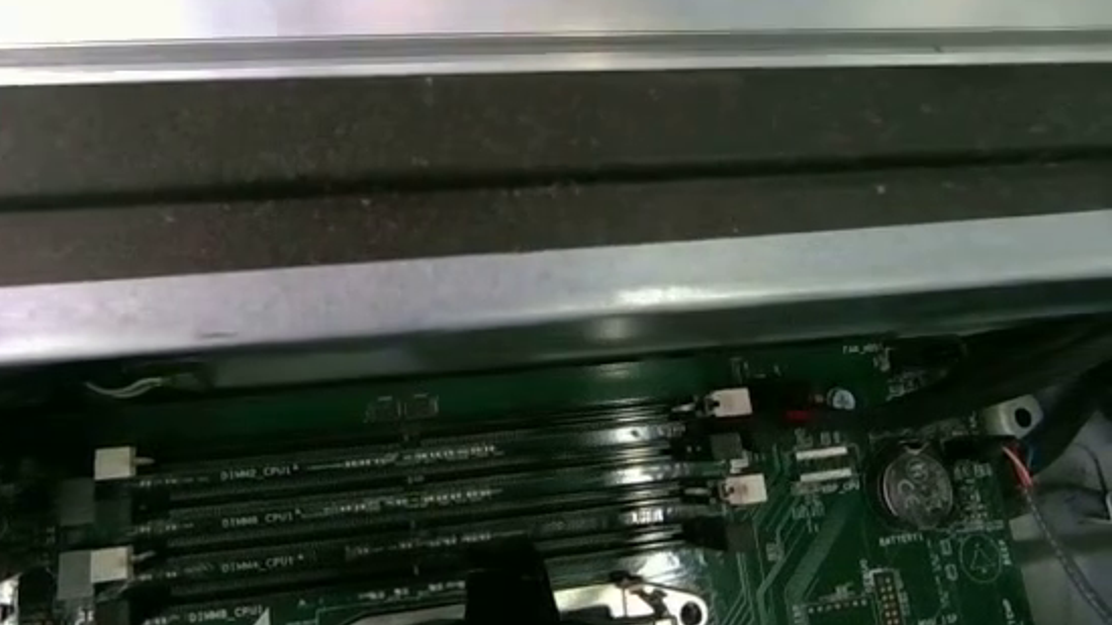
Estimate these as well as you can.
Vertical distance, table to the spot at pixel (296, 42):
0.0 in
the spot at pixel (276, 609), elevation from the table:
1.3 in
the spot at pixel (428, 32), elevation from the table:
0.0 in
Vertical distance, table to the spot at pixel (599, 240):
7.0 in
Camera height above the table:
9.1 in
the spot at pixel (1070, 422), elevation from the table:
0.7 in
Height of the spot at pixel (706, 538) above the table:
1.5 in
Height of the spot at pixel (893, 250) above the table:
7.0 in
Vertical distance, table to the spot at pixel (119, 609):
1.8 in
